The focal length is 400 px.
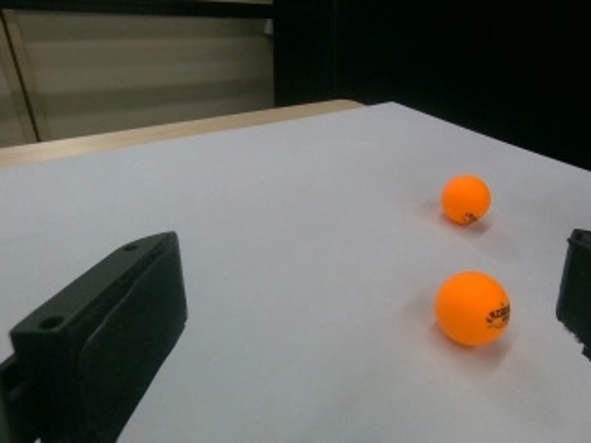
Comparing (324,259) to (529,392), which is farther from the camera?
(324,259)

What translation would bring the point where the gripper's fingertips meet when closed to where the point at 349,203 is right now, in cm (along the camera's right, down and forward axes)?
(2.7, -2.1, 22.9)

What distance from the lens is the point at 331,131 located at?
48.8 cm

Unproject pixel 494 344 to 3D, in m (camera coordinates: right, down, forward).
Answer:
(0.112, 0.070, 0.216)

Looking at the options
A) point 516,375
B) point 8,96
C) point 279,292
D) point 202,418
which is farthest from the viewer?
point 8,96

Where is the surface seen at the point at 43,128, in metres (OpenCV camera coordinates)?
(-0.809, -0.301, 1.353)

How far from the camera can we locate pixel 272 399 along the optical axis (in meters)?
0.182

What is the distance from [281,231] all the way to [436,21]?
88.2cm

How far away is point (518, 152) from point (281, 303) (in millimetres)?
407

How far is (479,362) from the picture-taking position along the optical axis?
0.205 metres

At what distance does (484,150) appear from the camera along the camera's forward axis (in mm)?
480

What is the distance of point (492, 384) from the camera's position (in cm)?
19.4

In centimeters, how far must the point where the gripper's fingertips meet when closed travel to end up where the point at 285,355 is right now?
11.3

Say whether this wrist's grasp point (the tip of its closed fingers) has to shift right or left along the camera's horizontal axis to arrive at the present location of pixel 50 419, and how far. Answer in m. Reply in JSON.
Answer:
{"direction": "left", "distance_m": 0.052}

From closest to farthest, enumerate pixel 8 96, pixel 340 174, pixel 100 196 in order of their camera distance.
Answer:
pixel 100 196
pixel 340 174
pixel 8 96

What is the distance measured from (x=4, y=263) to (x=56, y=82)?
1.302m

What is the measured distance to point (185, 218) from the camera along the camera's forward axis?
303mm

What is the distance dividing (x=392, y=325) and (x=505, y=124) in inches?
30.75

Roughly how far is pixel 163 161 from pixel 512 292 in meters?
0.314

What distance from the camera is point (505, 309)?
0.644 feet

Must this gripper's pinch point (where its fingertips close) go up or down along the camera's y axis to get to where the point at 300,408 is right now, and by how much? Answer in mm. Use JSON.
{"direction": "down", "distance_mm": 77}

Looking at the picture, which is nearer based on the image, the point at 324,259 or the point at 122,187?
the point at 324,259

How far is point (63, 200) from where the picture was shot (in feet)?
1.022

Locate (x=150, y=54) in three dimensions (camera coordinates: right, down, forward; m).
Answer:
(-0.506, -0.588, 1.444)

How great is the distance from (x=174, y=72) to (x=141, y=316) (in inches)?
63.71

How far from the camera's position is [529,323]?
0.232m
